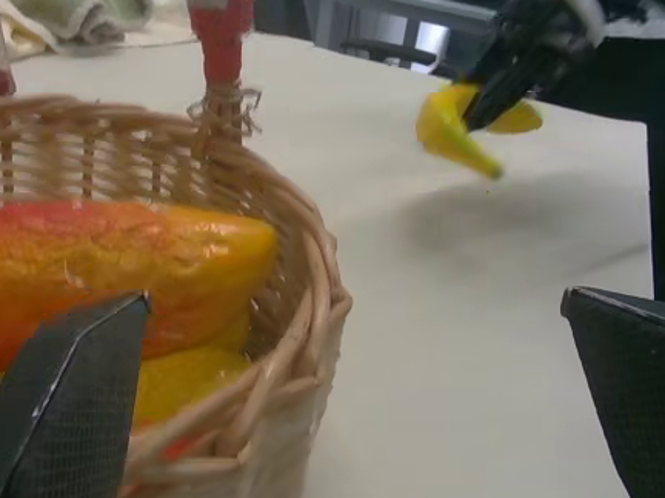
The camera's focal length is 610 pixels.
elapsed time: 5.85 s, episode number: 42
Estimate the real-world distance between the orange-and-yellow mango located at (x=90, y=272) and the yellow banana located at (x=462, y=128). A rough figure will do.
0.29 m.
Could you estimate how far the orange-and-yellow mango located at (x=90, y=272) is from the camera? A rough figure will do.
0.19 m.
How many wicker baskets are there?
Just one
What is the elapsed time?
5.85 s
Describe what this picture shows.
A woven basket holding red, orange and yellow fruit sits on a white table between the camera's dark gripper fingers, while another dark gripper holds a yellow banana in the background.
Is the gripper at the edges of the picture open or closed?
The gripper is open.
